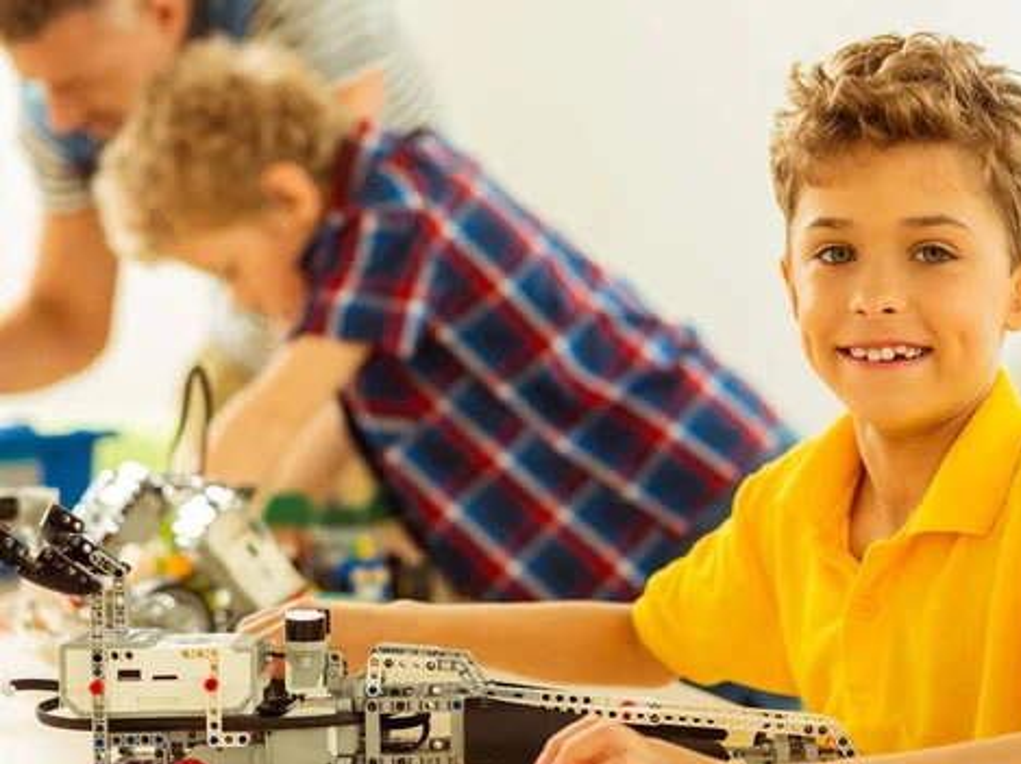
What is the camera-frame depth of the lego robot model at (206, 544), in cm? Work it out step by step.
Edges: (135, 462), (229, 628)
Actual size across the view ≈ 11.8 cm
Size in the image = √((229 − 135)² + (628 − 462)²) = 191 px
Focal length ≈ 3080 px
Distance = focal length × actual size ÷ size in the image = 3080 × 11.8 ÷ 191 = 190.3 cm
